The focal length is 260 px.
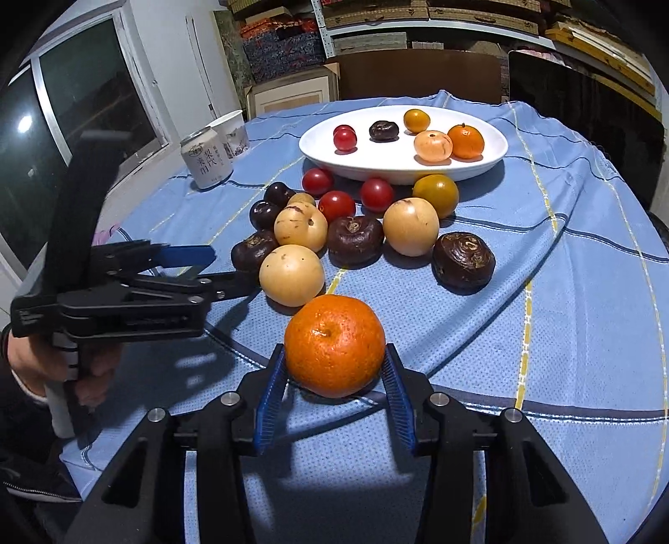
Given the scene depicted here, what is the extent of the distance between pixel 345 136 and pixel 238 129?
21.4cm

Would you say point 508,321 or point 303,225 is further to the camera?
point 303,225

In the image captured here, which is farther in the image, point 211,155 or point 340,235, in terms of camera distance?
point 211,155

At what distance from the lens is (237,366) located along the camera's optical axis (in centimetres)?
14.9

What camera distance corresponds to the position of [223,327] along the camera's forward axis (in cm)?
17.0

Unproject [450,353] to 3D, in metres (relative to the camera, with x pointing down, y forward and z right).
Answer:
(0.035, 0.120, 0.058)

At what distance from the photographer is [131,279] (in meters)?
0.104

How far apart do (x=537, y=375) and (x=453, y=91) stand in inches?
51.45

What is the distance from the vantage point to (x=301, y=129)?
0.435 metres

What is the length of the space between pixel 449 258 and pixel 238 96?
1.785m

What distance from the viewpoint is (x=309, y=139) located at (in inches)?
11.72

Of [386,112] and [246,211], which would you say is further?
[386,112]

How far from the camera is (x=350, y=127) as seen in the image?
0.947 ft

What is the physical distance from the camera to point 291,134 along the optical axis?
0.408 meters

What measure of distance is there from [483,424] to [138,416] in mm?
212

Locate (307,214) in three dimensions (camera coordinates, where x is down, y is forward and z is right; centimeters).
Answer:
(-5.0, 17.7, -2.0)

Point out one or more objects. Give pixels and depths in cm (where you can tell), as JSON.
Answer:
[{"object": "white paper cup", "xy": [232, 130], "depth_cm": 35.2}, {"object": "white drink can", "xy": [206, 161], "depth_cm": 31.0}, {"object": "yellow-green tomato", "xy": [436, 193], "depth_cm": 17.6}, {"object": "small mandarin", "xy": [466, 141], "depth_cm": 22.1}, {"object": "round orange mandarin", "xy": [335, 345], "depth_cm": 10.0}, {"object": "white oval ceramic dish", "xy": [494, 157]}]

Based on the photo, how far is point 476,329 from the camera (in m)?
0.123
